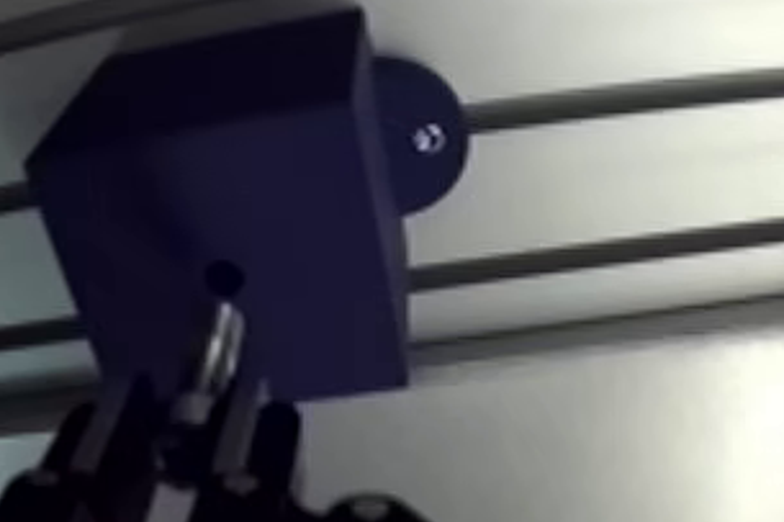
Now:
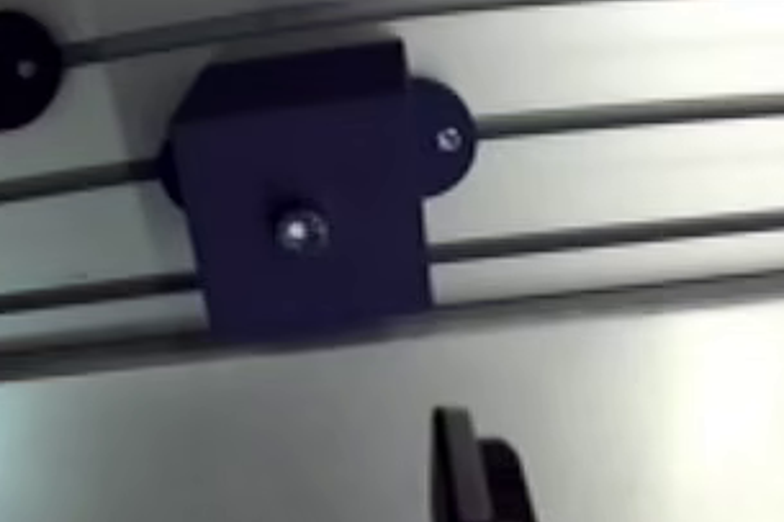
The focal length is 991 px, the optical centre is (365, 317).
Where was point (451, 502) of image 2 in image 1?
moved
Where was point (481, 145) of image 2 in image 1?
[474, 140]
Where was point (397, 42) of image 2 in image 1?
[354, 11]
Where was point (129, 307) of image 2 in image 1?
[48, 354]
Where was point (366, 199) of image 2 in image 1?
[301, 242]
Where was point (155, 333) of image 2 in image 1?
[82, 383]
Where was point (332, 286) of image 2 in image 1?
[267, 356]
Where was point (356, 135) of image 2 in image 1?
[279, 155]
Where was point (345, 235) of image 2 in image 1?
[277, 290]
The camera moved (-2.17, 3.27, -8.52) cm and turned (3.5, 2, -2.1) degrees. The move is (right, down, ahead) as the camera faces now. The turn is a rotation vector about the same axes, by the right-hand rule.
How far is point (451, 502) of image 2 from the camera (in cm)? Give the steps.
Same point in image 1: it moved, so can't triangulate
Depth ≈ 13.8 cm
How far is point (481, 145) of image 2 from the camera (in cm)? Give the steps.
Same point in image 1: (474, 140)
Lens distortion: small
Without the rotation = (474, 140) rotated by (-3.5, -2, 2.1) degrees = (444, 206)
Parallax in y = 206 - 145 = 61 px
Pixels from centre = 206 - 317 = -111 px
Depth = (focal length · move down - pixels from centre · move ahead) / parallax = (991 · 3.27 - (-111) · (-8.52)) / 61 = (3240.57 - 945.72) / 61 = 2294.85 / 61 = 37.6 cm
